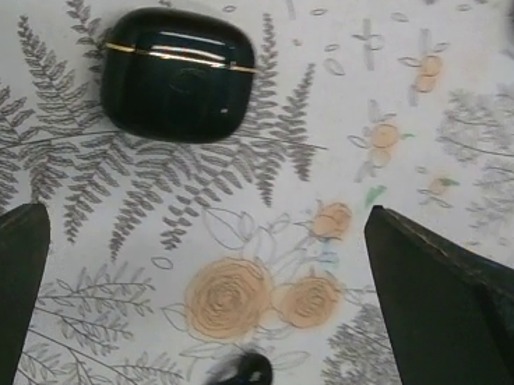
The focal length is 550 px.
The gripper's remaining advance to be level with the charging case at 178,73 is 54 millimetres.
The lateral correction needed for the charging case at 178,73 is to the left.
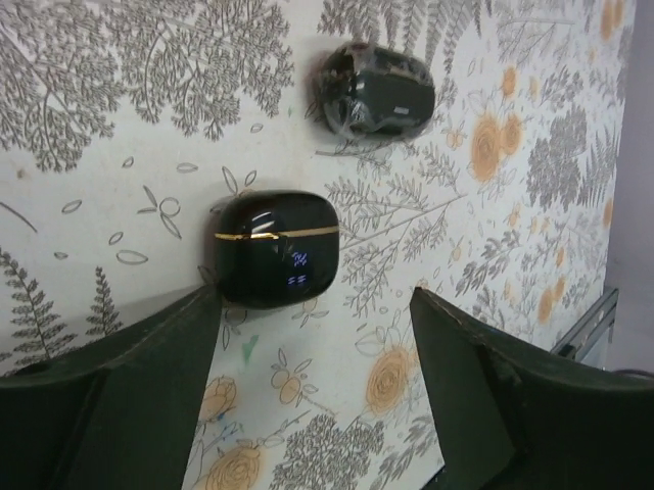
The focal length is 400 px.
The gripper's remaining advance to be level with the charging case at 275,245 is 7 millimetres.
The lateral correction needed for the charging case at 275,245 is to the left.
